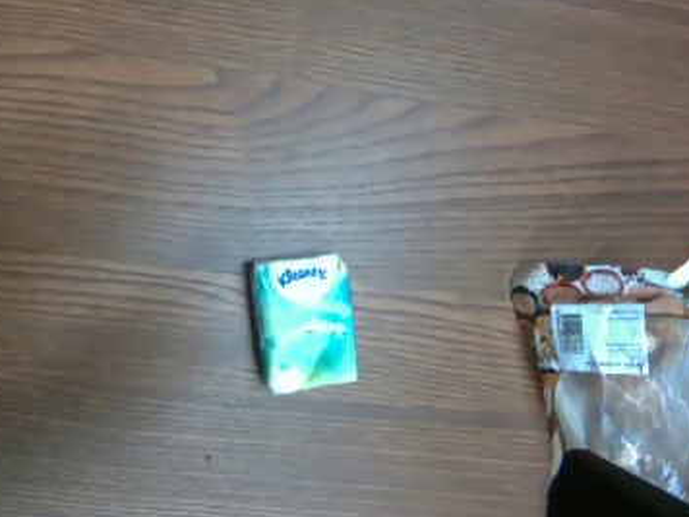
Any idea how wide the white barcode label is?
0.059 m
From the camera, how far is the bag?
0.399 m
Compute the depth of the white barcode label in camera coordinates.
0.397 m
